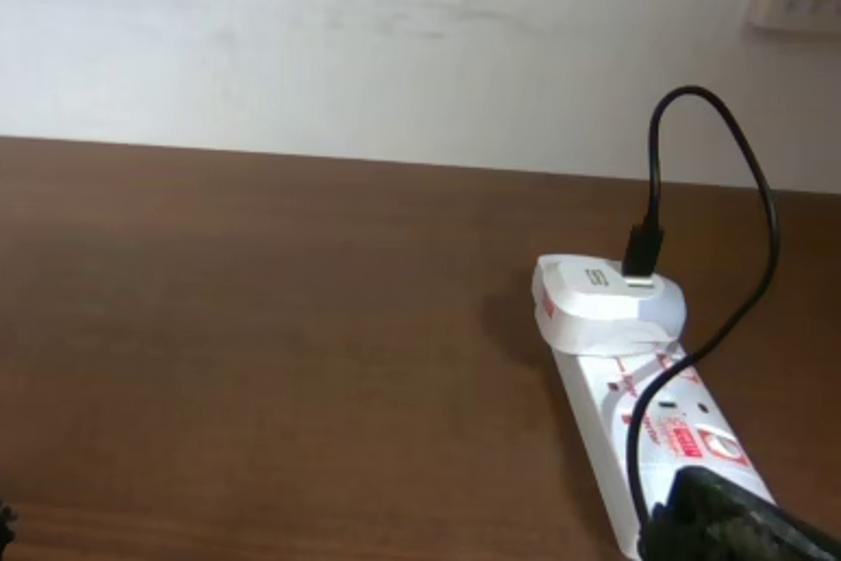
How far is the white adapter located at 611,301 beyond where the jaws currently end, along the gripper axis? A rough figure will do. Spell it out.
twenty-three centimetres
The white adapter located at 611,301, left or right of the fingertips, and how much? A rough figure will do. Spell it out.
right by fourteen centimetres
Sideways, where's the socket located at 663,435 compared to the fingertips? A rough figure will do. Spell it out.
right by fifteen centimetres
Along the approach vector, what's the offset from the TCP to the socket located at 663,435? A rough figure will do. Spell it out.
eighteen centimetres
